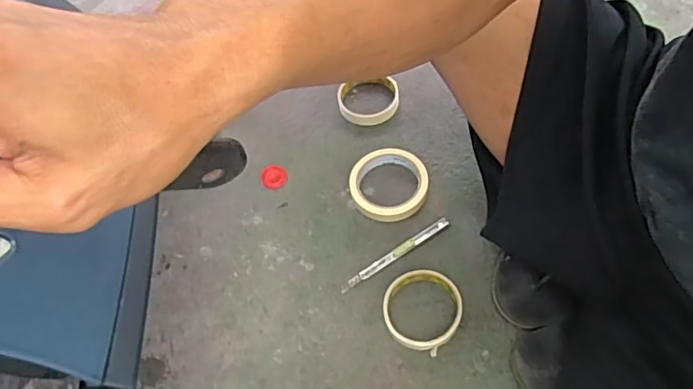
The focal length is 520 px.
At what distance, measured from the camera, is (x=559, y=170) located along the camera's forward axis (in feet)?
1.58

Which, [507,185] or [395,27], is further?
[507,185]

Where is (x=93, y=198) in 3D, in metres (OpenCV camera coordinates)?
(-0.088, 0.001, 0.180)

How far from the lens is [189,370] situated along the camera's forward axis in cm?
57.4

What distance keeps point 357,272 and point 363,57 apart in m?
0.39

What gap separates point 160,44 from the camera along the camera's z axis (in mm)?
193

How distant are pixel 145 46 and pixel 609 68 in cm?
40.4

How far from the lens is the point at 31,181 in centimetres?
17.1

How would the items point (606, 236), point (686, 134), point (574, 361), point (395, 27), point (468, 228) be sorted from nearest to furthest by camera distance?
point (395, 27) < point (686, 134) < point (606, 236) < point (574, 361) < point (468, 228)

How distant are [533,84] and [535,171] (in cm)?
8.2

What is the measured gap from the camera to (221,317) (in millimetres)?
599

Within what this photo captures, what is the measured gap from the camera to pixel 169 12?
0.692 feet

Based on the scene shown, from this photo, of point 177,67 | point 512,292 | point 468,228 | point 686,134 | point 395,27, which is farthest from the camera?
point 468,228

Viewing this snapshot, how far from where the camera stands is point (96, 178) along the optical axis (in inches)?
6.97

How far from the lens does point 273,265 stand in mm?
626

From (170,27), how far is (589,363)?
44.3 cm

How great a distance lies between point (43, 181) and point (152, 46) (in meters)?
0.06

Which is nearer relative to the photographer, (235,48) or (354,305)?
(235,48)

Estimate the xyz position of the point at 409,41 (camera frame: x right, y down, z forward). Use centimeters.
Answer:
(3.3, -8.0, 26.9)

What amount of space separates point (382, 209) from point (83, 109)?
483mm

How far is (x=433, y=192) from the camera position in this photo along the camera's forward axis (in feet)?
2.14

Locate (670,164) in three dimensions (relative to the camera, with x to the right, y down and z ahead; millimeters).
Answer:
(210, -19, 334)
